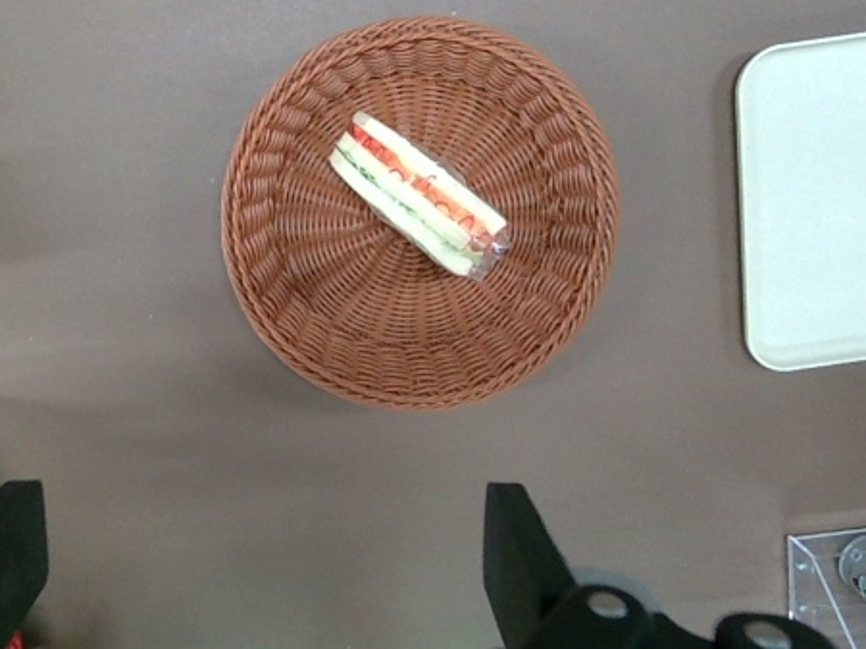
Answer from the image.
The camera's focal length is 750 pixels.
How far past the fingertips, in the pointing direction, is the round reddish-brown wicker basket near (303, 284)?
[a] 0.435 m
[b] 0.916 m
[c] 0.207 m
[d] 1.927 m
a
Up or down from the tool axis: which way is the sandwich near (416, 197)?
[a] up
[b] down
a
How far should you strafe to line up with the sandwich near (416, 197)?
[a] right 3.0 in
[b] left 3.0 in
a
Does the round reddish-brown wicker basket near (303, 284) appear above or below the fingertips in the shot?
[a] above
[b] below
a
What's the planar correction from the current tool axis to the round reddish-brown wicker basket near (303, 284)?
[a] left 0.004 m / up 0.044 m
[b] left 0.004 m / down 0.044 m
b
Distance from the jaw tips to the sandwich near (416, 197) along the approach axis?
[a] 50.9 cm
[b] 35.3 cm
b
